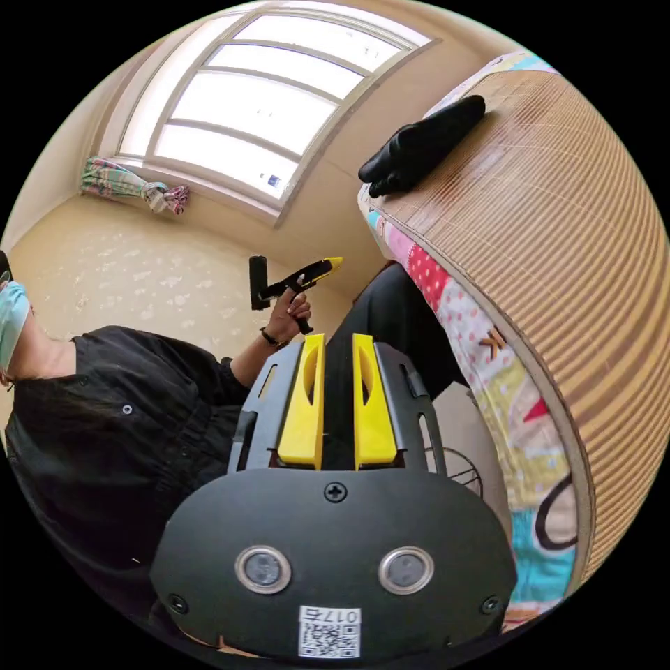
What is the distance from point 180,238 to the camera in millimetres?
899

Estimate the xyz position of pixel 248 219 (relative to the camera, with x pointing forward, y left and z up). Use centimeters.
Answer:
(103.8, 56.3, 78.6)

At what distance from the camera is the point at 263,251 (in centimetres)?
120.6

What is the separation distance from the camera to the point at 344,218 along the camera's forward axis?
1064 mm

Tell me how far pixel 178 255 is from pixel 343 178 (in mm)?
1042

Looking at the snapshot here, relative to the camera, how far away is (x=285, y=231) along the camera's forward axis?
1121 millimetres

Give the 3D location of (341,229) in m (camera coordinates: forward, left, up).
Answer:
(1.117, -0.036, 0.712)

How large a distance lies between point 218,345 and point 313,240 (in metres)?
0.878

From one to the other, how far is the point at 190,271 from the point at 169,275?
122 mm

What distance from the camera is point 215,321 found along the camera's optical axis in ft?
2.572

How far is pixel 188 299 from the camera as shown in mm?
758

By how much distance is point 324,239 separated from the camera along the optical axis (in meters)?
1.169

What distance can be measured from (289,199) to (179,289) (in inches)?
31.41

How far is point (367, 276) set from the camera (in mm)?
1372

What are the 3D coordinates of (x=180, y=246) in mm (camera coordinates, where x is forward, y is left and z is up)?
(874, 938, 581)

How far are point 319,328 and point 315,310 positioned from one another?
0.465 feet

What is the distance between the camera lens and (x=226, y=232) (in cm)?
108.3

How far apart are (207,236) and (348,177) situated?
0.964 metres
